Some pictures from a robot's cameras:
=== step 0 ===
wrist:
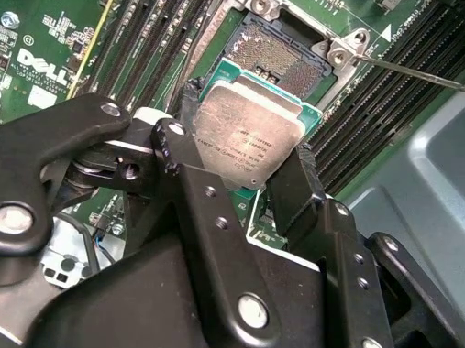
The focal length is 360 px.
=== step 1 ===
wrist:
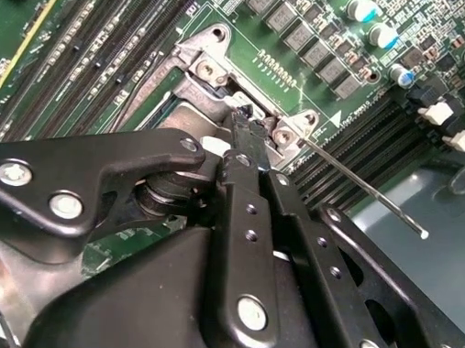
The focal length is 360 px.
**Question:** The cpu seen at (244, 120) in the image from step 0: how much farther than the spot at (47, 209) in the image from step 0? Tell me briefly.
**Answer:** It's 0.072 m deeper.

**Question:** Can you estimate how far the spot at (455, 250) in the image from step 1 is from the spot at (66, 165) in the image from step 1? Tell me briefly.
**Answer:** Roughly 0.156 m.

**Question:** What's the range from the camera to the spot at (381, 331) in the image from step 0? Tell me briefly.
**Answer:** Looks like 0.078 m.

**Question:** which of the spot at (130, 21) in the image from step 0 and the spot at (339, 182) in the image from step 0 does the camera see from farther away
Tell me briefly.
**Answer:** Looks like the spot at (339, 182) in the image from step 0.

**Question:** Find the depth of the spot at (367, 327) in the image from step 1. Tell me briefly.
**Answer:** It's 0.075 m away.

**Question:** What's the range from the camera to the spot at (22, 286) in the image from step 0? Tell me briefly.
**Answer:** About 0.060 m.

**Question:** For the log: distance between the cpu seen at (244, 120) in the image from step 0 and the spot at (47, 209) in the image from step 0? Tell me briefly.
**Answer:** approx 0.086 m

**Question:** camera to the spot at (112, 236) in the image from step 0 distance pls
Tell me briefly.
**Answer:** The camera is 0.271 m from the spot at (112, 236) in the image from step 0.

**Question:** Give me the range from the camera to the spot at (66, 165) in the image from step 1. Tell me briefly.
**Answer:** It's roughly 0.076 m from the lens.

